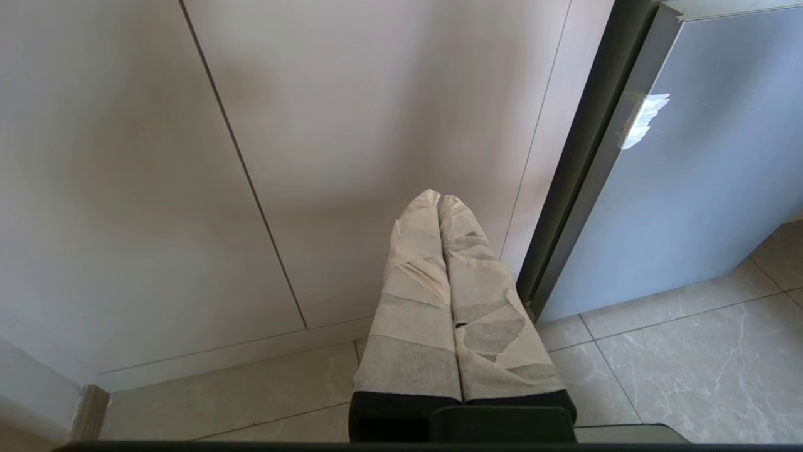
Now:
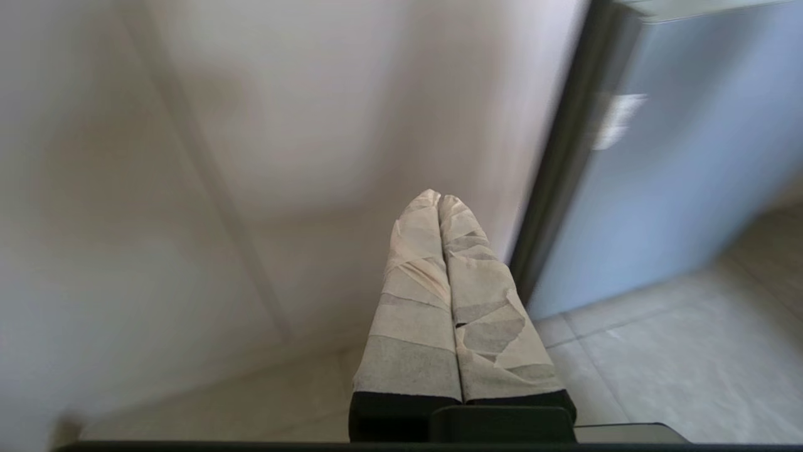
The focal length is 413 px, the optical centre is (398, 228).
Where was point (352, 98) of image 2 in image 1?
[380, 89]
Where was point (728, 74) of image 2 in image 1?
[760, 76]
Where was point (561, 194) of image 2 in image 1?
[583, 194]
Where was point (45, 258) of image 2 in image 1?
[85, 234]
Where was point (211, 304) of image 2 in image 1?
[234, 288]
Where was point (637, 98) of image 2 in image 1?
[662, 98]
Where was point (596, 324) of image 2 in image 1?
[613, 328]
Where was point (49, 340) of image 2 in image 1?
[83, 314]
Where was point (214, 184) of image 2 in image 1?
[244, 170]
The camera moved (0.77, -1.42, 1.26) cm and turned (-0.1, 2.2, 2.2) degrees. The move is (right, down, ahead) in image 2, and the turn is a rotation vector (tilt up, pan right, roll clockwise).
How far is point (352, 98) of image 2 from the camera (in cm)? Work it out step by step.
Match in image 1: (380, 89)
Lens distortion: small
Corrected for the turn = (380, 89) rotated by (0.1, -2.2, -2.2) degrees = (359, 89)
Parallax in y = 89 - 98 = -9 px, too small to triangulate
Estimated depth ≈ 50.5 cm
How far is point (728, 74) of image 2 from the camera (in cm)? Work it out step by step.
Match in image 1: (760, 76)
Lens distortion: small
Corrected for the turn = (760, 76) rotated by (0.1, -2.2, -2.2) degrees = (727, 67)
Parallax in y = 67 - 74 = -7 px, too small to triangulate
Estimated depth ≈ 58.9 cm
